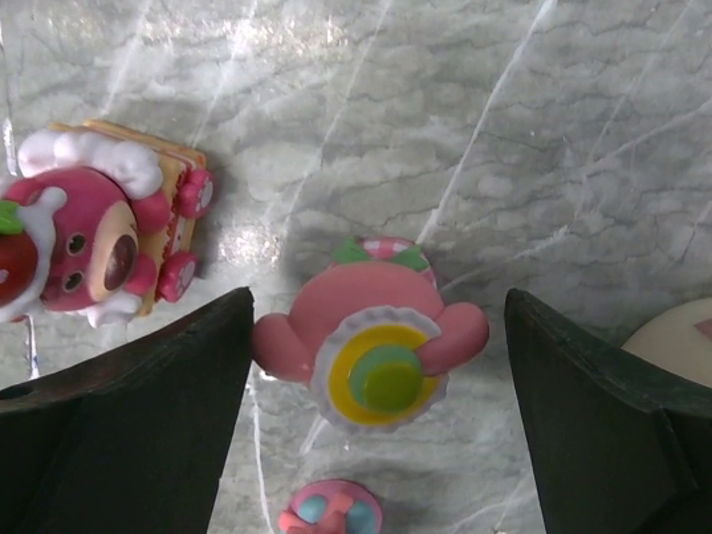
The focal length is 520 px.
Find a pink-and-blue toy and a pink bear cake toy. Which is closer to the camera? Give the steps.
Pink-and-blue toy: pixel (333, 522), depth ≈ 17.3 cm
Pink bear cake toy: pixel (89, 221), depth ≈ 12.0 cm
Compare the depths: 12.0 < 17.3
Closer: pink bear cake toy
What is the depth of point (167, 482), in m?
0.096
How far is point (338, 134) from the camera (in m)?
0.157
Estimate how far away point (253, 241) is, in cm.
16.7
